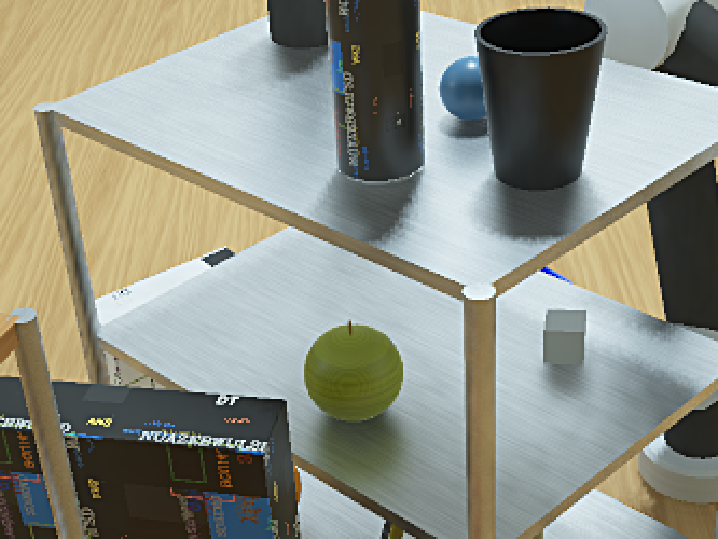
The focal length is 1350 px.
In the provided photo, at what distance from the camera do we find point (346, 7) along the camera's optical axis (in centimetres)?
74.9

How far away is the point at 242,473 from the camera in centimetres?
77.1

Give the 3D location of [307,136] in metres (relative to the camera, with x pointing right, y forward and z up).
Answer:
(-0.033, 0.869, 0.085)

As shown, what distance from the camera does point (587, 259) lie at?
1.48 m

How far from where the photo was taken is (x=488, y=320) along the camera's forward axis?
0.70m

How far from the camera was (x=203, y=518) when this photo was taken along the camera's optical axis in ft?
2.61

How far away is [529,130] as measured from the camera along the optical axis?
0.76m

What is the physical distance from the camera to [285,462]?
811 mm

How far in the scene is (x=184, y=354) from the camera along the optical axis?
1002 mm

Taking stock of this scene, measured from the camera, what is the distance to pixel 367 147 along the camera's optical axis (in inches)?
31.04

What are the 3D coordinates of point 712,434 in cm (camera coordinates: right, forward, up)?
(28.6, 111.1, -13.4)
